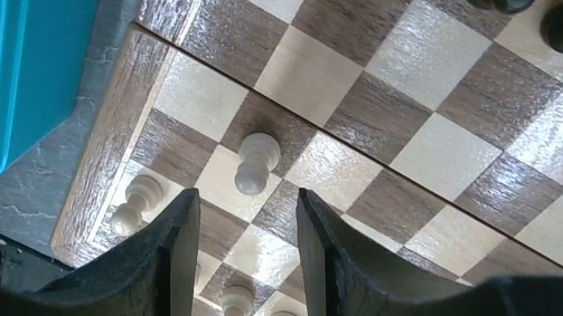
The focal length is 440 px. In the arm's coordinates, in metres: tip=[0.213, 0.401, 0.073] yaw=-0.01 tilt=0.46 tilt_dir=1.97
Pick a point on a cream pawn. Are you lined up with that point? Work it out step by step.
Cream pawn: pixel (257, 163)
Spot straight below the gripper: (254, 177)
Offset right in the picture ≈ 0.000 m
Offset up in the picture ≈ 0.003 m
Picture right, in the arm's axes = (cos(yaw), sin(yaw)) = (cos(-0.01), sin(-0.01)) = (1.000, -0.010)
Picture up, in the arm's axes = (-sin(yaw), cos(yaw)) = (0.010, 1.000)
Move = offset right × picture right + offset up × picture up = 0.000 × (1.000, -0.010) + 0.003 × (0.010, 1.000) = (0.000, 0.003) m
Goal = tip + move = (0.213, 0.401) + (0.000, 0.003) = (0.213, 0.404) m
Length of the move = √(0.000² + 0.003²) = 0.003 m
Lined up (within 0.02 m)? 0.003 < 0.02, so yes
